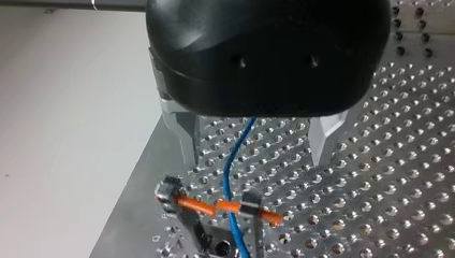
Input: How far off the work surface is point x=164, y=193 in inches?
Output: Approximately 6.6 inches.
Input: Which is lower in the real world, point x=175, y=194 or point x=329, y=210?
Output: Point x=329, y=210.
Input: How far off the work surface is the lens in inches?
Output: Approximately 10.0 inches.
